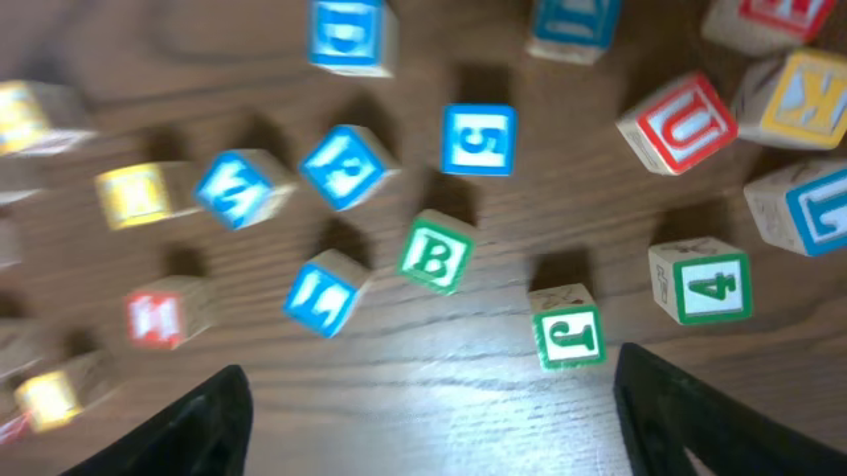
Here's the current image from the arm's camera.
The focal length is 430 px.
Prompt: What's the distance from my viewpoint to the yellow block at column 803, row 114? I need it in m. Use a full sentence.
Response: The yellow block at column 803, row 114 has a depth from the camera of 0.167 meters.

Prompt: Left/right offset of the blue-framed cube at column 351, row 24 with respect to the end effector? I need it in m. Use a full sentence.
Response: The lateral shift required before the jaws line up with the blue-framed cube at column 351, row 24 is 0.031 meters left.

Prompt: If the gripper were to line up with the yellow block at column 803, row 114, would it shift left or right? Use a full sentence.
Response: Aligning the TCP with the yellow block at column 803, row 114 requires a shift to the right.

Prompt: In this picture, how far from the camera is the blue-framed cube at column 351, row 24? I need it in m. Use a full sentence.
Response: From the viewpoint of this photo, the blue-framed cube at column 351, row 24 is 0.188 meters away.

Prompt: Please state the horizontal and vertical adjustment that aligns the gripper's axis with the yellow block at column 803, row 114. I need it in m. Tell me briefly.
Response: Move the gripper 0.151 meters right and 0.045 meters up.

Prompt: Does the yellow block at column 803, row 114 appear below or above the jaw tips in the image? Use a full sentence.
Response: The yellow block at column 803, row 114 appears above the jaw tips in the image.

